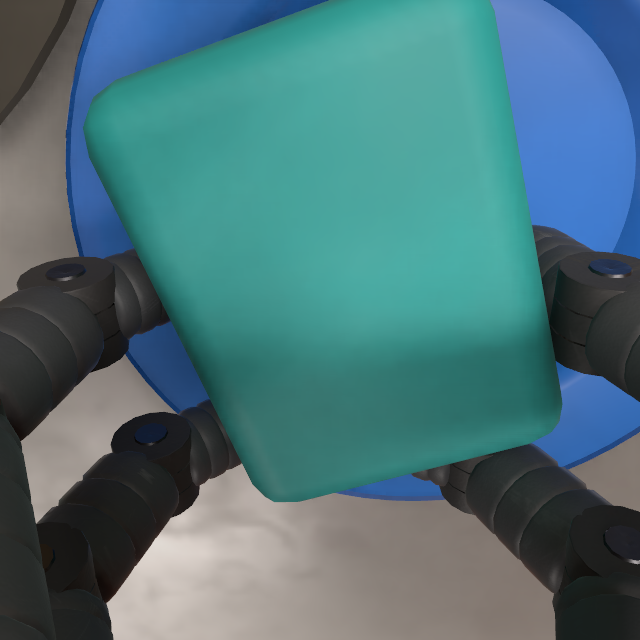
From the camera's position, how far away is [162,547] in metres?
0.24

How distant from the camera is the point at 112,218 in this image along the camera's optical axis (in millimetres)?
156

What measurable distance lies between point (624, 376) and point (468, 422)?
0.083 feet

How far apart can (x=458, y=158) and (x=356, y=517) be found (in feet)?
0.60

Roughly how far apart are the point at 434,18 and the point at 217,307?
4.9cm

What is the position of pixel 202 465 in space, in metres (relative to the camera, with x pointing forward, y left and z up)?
(0.126, 0.024, -0.030)

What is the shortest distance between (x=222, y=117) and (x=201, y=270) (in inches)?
0.87

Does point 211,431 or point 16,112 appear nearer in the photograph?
point 211,431

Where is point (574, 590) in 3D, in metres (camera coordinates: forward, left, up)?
(0.093, -0.039, -0.041)

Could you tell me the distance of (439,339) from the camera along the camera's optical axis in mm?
95

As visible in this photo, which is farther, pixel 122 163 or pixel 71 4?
pixel 71 4

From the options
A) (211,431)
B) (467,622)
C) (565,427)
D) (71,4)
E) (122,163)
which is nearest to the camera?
(122,163)

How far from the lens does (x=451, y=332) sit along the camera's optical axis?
95mm

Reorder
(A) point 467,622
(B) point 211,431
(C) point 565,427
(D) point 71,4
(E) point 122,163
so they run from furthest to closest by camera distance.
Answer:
1. (A) point 467,622
2. (C) point 565,427
3. (D) point 71,4
4. (B) point 211,431
5. (E) point 122,163

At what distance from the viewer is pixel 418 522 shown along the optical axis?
237 mm

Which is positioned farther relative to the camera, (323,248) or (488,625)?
(488,625)

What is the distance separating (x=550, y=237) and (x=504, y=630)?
0.22 meters

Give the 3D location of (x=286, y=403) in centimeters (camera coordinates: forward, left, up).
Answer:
(10.1, 0.6, -1.4)

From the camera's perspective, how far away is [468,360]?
9.7cm

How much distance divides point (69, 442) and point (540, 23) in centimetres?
19.7

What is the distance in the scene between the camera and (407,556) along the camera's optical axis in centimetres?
24.6

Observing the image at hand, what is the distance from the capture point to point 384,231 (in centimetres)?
8.7

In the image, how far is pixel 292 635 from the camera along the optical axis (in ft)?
0.88
